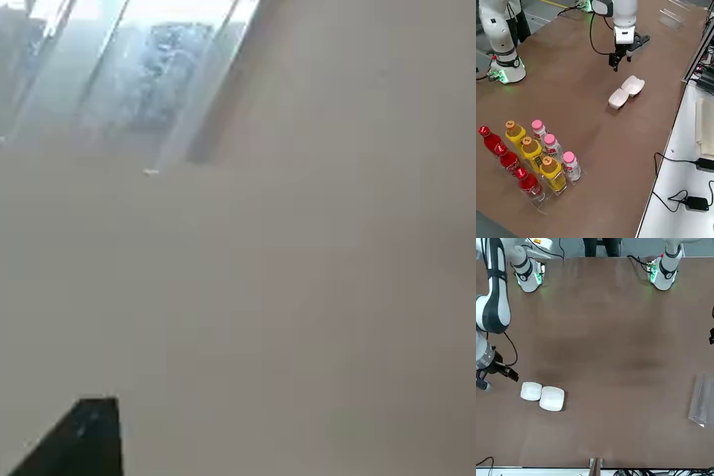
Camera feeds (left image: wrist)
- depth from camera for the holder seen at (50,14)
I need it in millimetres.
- Close to 577mm.
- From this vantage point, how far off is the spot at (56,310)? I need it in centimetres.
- 63.3cm, roughly.
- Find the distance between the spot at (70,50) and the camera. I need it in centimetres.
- Estimated at 58.2cm.
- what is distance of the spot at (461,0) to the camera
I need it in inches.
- About 20.2in from the camera.
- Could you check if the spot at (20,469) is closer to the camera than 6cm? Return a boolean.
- false
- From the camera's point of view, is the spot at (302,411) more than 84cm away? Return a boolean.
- false
